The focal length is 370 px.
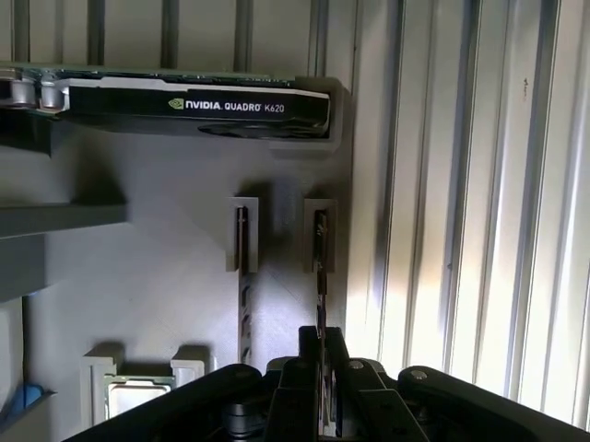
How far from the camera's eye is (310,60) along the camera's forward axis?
18.8cm

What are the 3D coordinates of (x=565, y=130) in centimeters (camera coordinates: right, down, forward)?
(14.4, -5.0, 19.2)

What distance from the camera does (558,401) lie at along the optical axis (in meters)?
0.206

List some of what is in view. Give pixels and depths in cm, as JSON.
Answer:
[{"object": "grey parts holder", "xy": [148, 277], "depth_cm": 19.2}, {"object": "slatted aluminium table", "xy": [461, 184], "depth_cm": 19.3}, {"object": "graphics card", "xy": [198, 102], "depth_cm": 11.5}]

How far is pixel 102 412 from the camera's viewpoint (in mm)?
189

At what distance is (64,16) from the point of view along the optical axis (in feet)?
0.619

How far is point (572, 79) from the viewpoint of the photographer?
189 millimetres

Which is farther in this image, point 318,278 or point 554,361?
point 554,361

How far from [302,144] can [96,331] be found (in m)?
0.149

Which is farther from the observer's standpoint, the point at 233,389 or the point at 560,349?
the point at 560,349

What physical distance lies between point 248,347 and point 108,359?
7.2 centimetres

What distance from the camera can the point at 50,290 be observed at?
0.632ft

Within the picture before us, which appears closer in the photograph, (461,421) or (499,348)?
(461,421)

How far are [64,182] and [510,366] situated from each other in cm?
26.3

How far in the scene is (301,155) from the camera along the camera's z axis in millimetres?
187

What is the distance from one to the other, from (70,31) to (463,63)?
0.676ft

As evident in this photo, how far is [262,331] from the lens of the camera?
0.640 ft

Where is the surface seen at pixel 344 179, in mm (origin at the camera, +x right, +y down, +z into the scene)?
(25, -24, 190)
